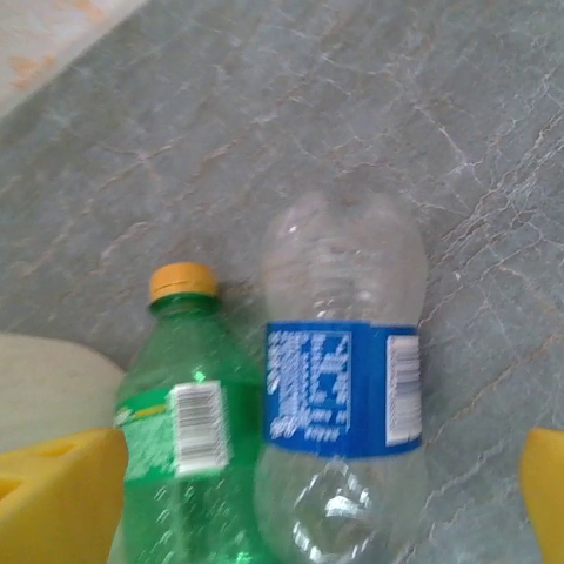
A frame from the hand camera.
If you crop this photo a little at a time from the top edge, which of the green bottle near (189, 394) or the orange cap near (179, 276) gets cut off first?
the orange cap
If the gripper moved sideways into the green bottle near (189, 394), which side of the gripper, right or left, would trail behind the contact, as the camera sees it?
right
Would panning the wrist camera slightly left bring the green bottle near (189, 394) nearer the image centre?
yes
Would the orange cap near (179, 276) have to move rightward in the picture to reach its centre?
yes
